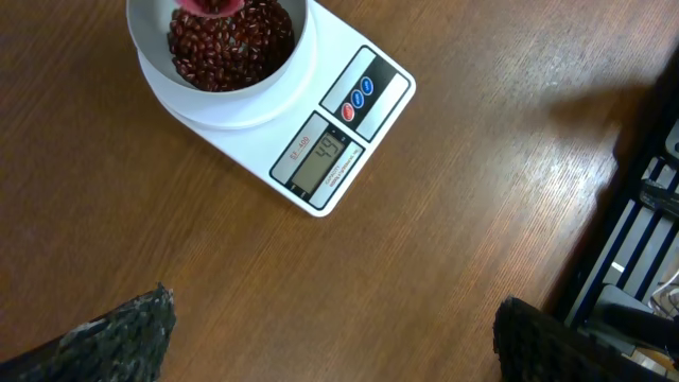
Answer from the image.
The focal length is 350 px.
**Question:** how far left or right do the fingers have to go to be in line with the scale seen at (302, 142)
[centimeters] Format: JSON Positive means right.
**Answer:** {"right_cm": -3.2}

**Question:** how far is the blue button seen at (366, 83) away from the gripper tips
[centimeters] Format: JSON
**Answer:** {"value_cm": 24.6}

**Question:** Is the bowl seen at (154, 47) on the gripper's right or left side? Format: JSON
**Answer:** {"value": "left"}

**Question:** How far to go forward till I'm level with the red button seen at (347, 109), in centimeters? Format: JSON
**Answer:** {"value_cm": 23.1}

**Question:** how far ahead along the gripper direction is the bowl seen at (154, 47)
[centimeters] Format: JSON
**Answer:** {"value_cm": 19.5}

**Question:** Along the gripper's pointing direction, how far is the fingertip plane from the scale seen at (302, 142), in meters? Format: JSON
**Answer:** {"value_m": 0.213}

